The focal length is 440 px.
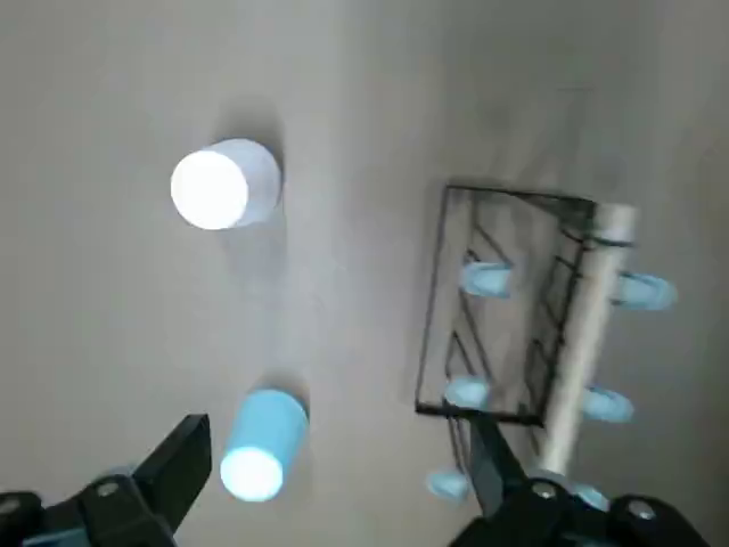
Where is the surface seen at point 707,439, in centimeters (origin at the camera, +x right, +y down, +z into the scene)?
(36.1, 16.9, 46.3)

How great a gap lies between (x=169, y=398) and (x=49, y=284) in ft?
0.540

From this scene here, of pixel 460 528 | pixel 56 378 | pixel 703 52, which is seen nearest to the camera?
pixel 703 52

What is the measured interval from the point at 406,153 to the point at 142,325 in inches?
12.25

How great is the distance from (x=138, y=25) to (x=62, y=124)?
0.373 ft

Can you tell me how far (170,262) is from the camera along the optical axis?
42.8 cm

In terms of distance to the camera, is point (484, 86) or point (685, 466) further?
point (685, 466)

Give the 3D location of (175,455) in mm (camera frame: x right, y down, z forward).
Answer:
(-50, 46, 116)

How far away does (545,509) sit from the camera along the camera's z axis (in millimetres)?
89

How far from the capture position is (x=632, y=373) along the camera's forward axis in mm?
446

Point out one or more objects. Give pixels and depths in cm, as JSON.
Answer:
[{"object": "blue cup", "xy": [265, 445], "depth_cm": 38.7}, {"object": "holder", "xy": [537, 309], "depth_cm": 42.9}, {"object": "white cup", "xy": [223, 185], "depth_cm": 32.4}]

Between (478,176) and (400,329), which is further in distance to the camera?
(400,329)

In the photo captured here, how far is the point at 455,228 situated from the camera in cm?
41.2

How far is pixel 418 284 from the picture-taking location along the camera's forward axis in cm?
42.7

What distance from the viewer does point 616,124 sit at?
38.4 cm

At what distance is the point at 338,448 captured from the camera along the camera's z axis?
479mm

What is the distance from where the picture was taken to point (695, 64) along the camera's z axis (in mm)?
369

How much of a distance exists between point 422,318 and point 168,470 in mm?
342
